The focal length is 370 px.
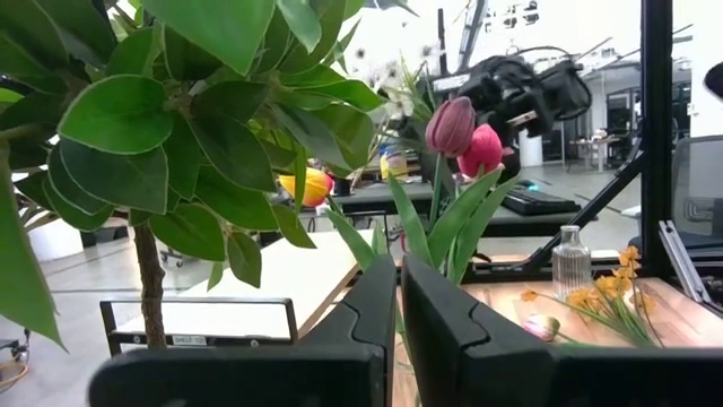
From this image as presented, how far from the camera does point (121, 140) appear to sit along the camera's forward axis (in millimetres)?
76

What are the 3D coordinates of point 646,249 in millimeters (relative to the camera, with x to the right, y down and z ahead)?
(507, 76, 650)

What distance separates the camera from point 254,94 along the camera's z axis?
0.351ft

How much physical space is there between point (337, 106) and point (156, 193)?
6.8cm

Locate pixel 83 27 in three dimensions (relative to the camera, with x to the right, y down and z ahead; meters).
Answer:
(-0.069, -0.044, 0.089)

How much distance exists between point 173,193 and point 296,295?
0.314m

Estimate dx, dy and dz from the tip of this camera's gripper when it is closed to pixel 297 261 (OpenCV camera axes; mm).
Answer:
(-107, 61, 421)

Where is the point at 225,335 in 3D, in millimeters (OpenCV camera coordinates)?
(-123, 114, 322)

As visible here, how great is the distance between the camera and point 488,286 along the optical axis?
0.729 meters

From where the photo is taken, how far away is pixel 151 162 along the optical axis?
8.2 centimetres

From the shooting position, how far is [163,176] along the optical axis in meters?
0.081

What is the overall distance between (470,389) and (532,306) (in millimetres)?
639

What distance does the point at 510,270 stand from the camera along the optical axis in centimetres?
73.7

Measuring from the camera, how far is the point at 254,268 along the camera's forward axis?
0.574 feet

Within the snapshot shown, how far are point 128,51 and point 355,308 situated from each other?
0.079m

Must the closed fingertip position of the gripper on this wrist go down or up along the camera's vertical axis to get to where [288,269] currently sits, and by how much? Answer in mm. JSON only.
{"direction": "down", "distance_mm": 66}

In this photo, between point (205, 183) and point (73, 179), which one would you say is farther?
point (205, 183)

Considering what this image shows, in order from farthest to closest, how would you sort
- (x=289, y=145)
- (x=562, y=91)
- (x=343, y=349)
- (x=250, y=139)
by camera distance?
(x=562, y=91), (x=289, y=145), (x=250, y=139), (x=343, y=349)

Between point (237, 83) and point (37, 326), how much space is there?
0.078 meters

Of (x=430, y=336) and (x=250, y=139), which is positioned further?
(x=250, y=139)

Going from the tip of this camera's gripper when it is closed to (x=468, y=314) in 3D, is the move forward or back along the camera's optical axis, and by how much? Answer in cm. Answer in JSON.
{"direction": "back", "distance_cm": 4.1}

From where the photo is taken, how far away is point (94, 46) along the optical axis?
91 millimetres

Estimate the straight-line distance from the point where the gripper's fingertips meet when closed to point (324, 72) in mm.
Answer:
68

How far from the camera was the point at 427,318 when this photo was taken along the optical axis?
0.075 m

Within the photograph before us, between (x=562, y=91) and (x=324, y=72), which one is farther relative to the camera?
(x=562, y=91)

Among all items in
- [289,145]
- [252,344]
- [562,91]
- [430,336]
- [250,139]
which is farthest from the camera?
[562,91]
